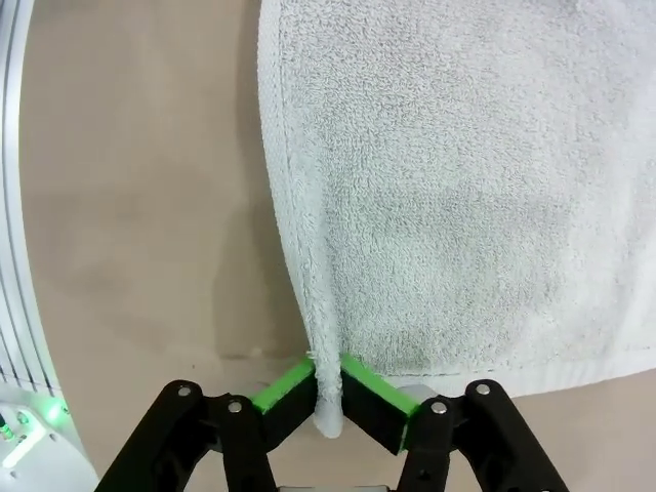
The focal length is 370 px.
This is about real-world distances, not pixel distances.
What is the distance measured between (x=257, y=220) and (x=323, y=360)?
0.179 feet

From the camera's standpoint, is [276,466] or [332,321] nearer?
[332,321]

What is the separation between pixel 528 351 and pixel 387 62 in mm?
132

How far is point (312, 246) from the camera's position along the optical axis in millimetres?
126

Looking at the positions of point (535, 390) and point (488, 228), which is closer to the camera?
point (488, 228)

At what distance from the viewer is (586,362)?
15.1 cm

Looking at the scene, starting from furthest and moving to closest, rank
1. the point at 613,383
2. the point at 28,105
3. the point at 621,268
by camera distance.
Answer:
the point at 613,383
the point at 621,268
the point at 28,105

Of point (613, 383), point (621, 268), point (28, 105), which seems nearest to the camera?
point (28, 105)

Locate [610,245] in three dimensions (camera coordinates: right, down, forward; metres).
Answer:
(0.125, -0.004, 0.132)

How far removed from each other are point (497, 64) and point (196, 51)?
0.11m

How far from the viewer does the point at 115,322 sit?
14.0 cm

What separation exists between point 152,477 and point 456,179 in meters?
0.13

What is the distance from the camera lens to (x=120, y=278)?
0.13m

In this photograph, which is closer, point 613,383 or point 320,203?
point 320,203

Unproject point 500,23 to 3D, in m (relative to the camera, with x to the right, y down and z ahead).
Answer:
(0.063, -0.085, 0.107)

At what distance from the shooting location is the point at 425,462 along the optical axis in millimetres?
85

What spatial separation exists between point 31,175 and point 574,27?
0.24 meters

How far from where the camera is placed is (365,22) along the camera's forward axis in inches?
4.23

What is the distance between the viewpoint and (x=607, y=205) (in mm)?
128

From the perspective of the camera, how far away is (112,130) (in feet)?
0.39

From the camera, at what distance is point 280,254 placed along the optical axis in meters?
0.13

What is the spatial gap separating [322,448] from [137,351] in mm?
95

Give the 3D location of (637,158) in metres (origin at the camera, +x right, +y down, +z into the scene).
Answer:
(0.138, -0.043, 0.122)
